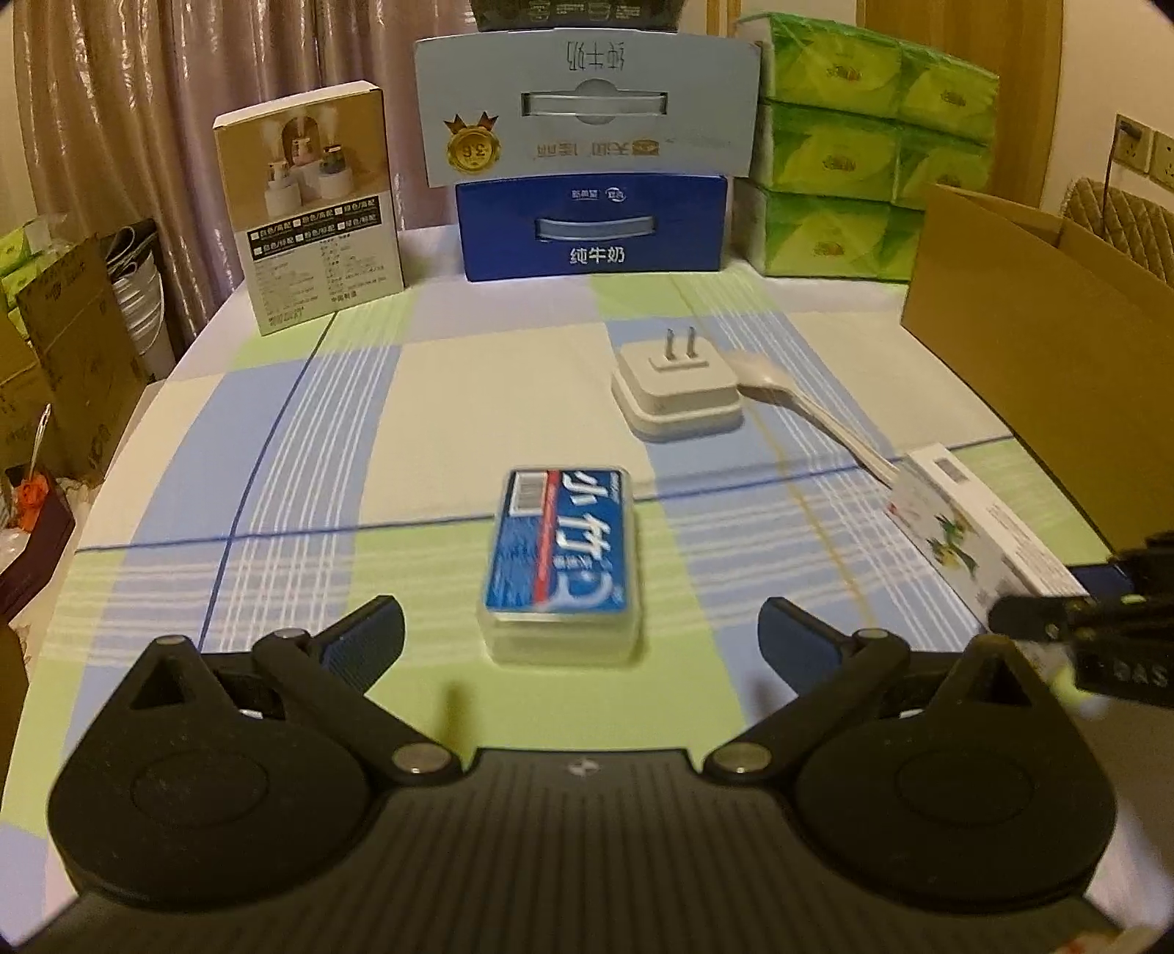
Operator: I need the width of the blue label.
Robot: Roughly 1.9 in.
Operator: Which would the camera see as farther away: the blue label or the product box?
Robot: The product box.
